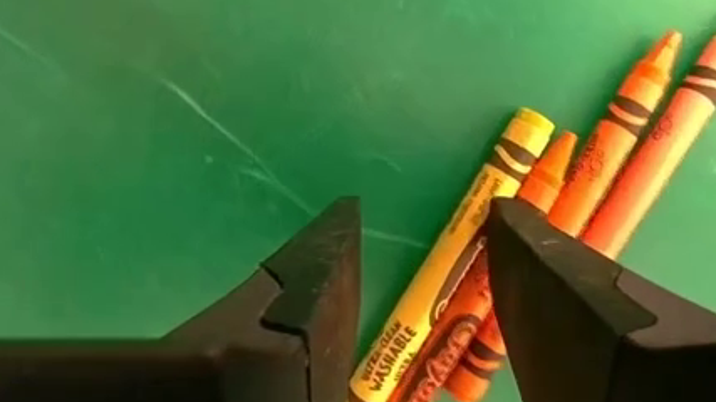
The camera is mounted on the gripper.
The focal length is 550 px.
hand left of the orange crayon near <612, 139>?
Yes.
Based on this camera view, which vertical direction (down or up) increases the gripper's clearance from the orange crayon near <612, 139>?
Down.
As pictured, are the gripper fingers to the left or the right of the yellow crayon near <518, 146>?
Left.
